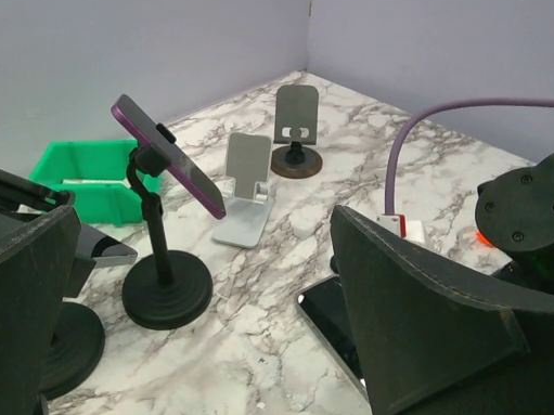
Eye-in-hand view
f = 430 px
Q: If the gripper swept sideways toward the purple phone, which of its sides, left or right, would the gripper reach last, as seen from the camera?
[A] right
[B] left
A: B
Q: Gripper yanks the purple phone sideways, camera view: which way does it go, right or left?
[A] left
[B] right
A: B
